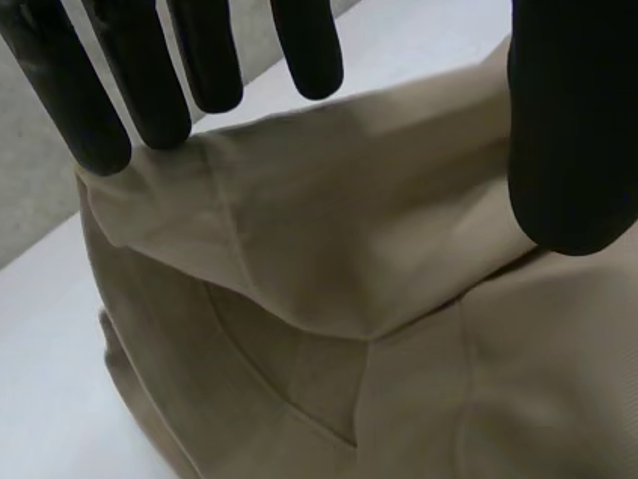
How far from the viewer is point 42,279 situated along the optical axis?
48.5cm

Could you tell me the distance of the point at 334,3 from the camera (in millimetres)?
684

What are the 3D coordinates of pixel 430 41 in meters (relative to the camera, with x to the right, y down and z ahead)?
(0.103, -0.184, 0.548)

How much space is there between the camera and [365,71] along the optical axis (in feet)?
1.802

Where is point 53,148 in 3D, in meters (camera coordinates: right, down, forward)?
(-0.248, -0.085, 0.536)

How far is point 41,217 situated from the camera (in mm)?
540

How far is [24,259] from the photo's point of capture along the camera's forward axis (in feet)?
1.712

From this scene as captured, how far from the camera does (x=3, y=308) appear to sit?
47.3cm

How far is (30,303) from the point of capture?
0.464 m

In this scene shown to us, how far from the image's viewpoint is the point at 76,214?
552 mm

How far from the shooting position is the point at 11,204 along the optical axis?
524mm
